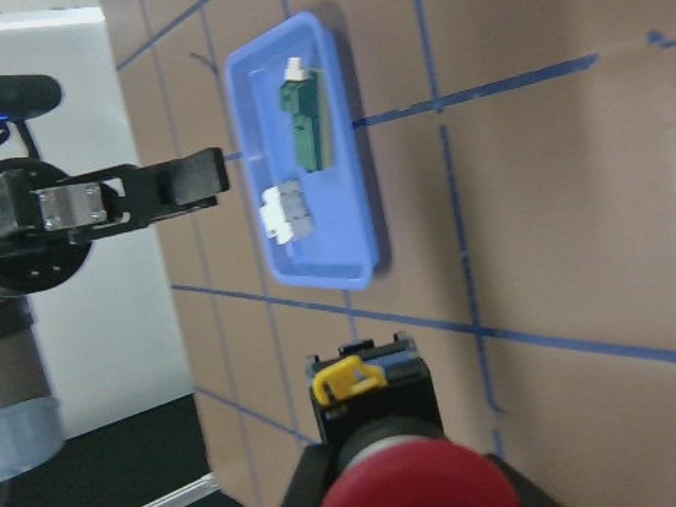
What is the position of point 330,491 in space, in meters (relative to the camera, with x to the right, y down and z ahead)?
(-0.001, 0.046, 0.130)

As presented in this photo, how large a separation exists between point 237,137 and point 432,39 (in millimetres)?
362

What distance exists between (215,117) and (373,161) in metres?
0.311

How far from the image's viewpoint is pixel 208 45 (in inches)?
34.59

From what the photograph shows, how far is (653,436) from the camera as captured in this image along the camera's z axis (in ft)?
1.710

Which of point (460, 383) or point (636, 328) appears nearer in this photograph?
point (636, 328)

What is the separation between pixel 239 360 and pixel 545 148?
25.29 inches

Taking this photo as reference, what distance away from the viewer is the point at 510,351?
611mm

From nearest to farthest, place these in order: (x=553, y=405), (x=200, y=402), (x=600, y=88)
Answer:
(x=600, y=88)
(x=553, y=405)
(x=200, y=402)

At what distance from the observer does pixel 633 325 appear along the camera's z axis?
20.15 inches

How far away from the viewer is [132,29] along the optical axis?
40.81 inches

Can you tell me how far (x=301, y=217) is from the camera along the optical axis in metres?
0.802

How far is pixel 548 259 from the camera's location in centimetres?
55.6

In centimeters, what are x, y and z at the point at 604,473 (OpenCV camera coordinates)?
(22.7, 18.7, 56.6)

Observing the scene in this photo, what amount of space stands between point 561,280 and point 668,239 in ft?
0.326

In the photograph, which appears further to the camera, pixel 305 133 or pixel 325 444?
pixel 305 133

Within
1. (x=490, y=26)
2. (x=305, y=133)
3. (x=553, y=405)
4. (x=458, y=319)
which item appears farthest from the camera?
(x=305, y=133)

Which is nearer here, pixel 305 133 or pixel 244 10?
pixel 305 133

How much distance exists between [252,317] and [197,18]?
417 millimetres

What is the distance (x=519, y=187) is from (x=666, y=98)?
5.55 inches

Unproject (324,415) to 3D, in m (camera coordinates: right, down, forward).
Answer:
(-0.003, 0.039, 0.163)

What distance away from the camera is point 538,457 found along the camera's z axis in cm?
61.7

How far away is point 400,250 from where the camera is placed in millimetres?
692
